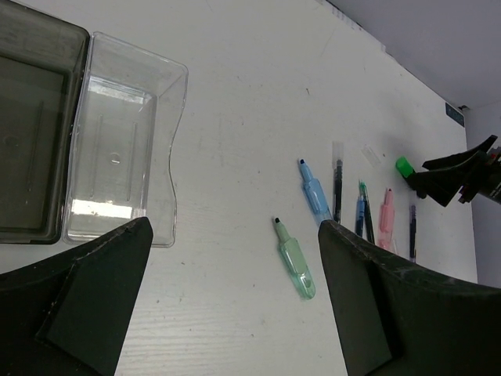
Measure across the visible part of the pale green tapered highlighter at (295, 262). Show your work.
Actual size ≈ 11.5 cm
Opposite edges: (277, 217), (309, 298)
Size in pixels = √((309 − 277)² + (298 − 217)²) = 87 px
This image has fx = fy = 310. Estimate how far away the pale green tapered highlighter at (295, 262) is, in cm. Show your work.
Depth = focal length × actual size ÷ size in pixels = 310 × 11.5 ÷ 87 = 41.0 cm
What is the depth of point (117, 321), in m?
0.113
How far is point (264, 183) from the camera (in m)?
0.390
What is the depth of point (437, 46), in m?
0.628
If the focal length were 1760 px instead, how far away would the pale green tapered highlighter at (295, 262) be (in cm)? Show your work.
Depth = focal length × actual size ÷ size in pixels = 1760 × 11.5 ÷ 87 = 232.6 cm
